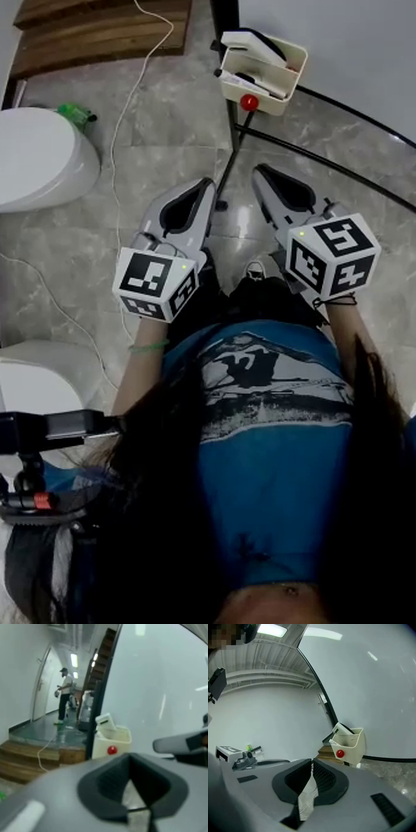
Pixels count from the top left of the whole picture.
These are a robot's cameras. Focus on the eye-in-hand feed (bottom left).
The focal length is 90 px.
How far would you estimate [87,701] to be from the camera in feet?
7.99

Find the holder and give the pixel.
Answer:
(117,739)

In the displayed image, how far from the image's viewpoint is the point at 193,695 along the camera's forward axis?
1.114ft

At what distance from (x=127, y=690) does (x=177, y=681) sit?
0.28 metres

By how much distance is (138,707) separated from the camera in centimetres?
37.0

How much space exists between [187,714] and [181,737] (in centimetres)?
44.7

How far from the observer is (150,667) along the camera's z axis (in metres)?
0.32

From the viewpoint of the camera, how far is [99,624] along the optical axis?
3.946 feet

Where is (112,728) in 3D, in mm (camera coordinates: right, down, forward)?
(32, 2, 341)

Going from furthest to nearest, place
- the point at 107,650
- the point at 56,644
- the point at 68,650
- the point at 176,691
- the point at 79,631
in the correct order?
the point at 68,650 > the point at 56,644 > the point at 107,650 > the point at 79,631 > the point at 176,691

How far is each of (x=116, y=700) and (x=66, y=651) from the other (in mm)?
3982

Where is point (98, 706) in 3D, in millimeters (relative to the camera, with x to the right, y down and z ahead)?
(-25, -87, 372)

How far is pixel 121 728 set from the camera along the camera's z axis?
390 mm

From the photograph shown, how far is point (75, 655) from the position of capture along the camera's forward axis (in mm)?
2624

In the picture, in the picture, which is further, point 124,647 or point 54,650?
point 54,650

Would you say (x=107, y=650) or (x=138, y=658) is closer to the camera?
(x=138, y=658)

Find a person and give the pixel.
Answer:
(64,695)

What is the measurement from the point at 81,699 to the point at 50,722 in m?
1.18

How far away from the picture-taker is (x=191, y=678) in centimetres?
31.5
